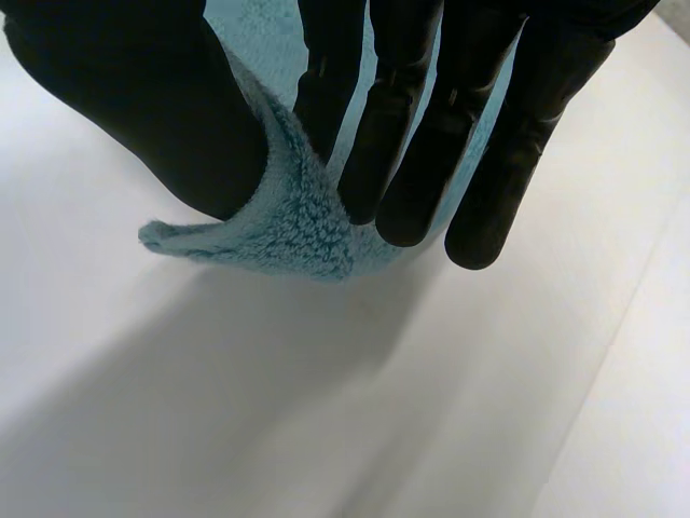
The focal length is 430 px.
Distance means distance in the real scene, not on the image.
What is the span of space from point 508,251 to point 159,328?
197mm

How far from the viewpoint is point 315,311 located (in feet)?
0.647

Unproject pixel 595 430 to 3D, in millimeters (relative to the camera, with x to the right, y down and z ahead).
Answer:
(140, 96, 231)

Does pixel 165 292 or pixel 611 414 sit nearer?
pixel 165 292

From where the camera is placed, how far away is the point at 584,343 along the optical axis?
0.252 metres

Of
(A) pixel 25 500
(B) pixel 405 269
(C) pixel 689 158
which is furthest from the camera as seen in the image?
(C) pixel 689 158

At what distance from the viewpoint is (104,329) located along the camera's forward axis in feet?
0.563

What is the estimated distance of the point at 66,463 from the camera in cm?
15.5

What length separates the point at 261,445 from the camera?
0.175 metres

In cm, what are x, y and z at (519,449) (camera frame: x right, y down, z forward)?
(8.9, 9.7, 21.0)

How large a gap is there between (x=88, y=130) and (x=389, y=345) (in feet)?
0.576

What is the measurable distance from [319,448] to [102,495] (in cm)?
8.3

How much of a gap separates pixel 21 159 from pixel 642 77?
0.544 metres

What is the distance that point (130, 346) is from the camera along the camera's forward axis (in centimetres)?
17.2

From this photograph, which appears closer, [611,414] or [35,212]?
[35,212]

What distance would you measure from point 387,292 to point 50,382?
148 mm

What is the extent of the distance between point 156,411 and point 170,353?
0.023 m

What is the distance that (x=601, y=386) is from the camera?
24.4 centimetres

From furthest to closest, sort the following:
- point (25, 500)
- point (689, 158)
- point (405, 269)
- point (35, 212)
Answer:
point (689, 158)
point (405, 269)
point (35, 212)
point (25, 500)

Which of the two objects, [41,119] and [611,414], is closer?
[41,119]

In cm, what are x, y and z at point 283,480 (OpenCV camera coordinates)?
(-2.4, 9.2, 17.3)

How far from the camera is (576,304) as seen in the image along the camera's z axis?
26.2cm

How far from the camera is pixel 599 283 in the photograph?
0.911 feet
